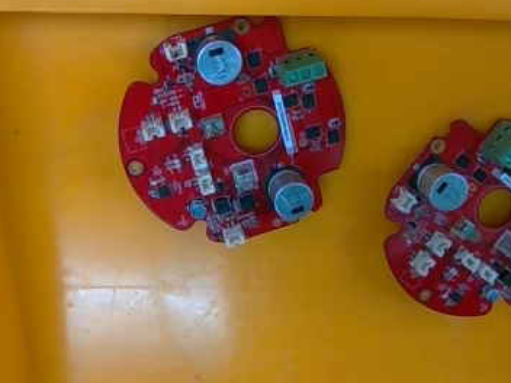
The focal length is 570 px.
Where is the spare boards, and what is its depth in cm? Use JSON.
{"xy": [231, 131], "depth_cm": 22.9}
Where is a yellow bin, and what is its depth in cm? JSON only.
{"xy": [13, 209], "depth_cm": 24.9}
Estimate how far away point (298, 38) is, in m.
0.223
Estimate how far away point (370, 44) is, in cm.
22.5
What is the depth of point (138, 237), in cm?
25.6
